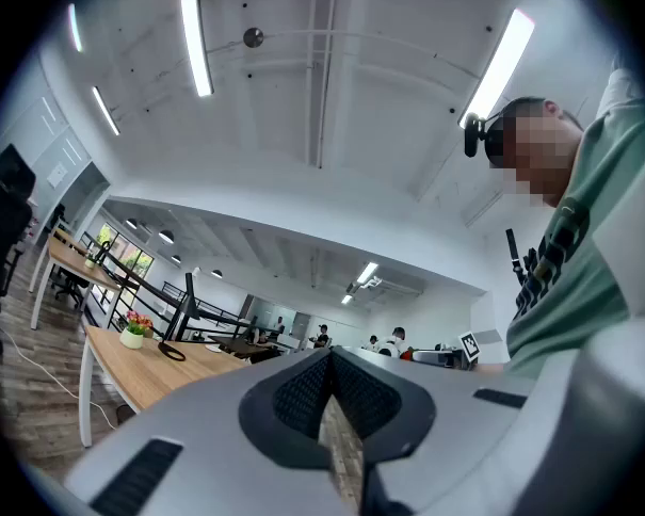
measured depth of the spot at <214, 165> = 2.34 metres
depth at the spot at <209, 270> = 7.40 metres
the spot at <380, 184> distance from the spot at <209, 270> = 8.66 metres
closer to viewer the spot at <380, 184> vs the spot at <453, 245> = The spot at <453, 245>
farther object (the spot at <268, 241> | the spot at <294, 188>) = The spot at <268, 241>
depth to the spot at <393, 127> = 1.58 metres
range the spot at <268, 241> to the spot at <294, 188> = 3.61 metres
